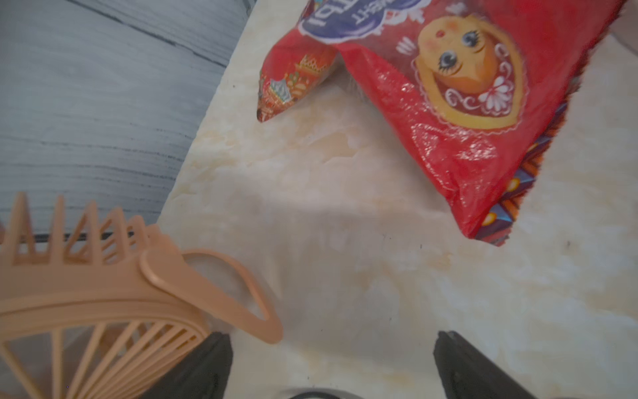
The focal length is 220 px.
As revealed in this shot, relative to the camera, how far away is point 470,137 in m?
0.12

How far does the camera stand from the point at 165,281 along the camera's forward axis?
0.291 ft

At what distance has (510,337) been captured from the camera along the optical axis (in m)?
0.12

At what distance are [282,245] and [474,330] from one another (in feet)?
0.42

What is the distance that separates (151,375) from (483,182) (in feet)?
0.60

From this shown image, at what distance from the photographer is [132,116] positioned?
9.11 inches

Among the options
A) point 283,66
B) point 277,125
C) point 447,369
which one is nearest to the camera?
point 447,369

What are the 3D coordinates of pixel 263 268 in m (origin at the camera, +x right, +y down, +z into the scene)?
(-0.043, 0.044, 0.163)

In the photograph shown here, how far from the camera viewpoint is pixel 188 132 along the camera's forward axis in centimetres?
27.0

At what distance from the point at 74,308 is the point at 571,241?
9.14 inches

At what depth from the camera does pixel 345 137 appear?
186 millimetres

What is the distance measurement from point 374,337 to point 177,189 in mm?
204

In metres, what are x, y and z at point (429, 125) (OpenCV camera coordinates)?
(0.058, -0.040, 0.120)

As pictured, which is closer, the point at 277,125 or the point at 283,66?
the point at 283,66

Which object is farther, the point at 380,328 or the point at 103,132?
the point at 103,132

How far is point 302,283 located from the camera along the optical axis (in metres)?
0.15

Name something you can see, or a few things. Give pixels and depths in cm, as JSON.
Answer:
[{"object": "orange fan", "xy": [86, 293], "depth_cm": 7.1}]

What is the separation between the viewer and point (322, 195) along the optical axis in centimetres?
17.3
